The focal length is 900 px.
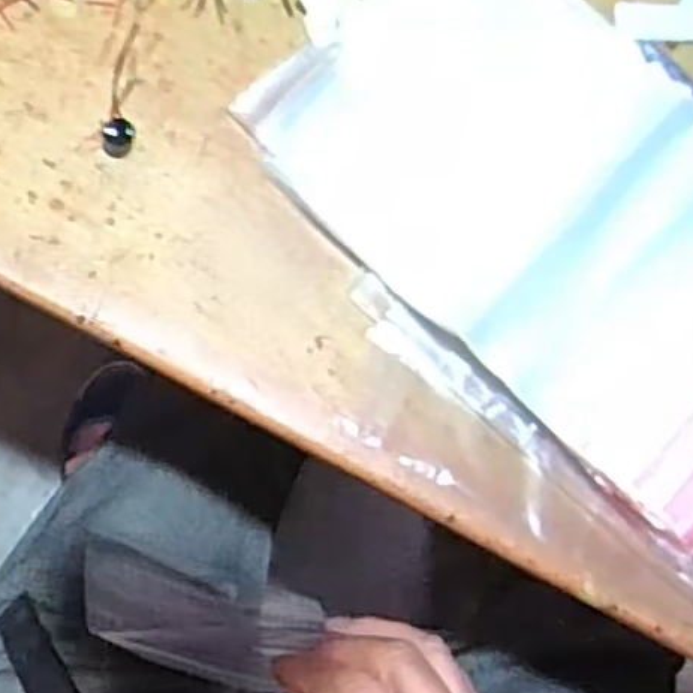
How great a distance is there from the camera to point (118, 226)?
33.1 centimetres

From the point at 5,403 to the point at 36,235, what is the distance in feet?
2.401

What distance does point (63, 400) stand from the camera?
978 millimetres

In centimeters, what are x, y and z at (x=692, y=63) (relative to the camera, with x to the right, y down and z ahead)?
(13.9, -11.5, 40.1)

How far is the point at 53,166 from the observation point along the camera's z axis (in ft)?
1.080

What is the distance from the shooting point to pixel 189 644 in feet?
1.263

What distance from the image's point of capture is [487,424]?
348 millimetres

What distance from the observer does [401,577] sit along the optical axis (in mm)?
1050

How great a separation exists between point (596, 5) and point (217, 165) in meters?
0.172

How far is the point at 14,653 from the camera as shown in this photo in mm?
443

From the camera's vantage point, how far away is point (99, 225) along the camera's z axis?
32.9 cm

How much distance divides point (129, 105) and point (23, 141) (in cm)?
4.3

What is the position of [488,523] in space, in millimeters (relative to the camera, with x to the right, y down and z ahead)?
(51, 66, 342)

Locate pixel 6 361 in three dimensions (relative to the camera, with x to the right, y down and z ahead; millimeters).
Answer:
(-393, 17, 990)

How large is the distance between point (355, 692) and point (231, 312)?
0.150m

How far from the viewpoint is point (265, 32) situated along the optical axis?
1.183 feet
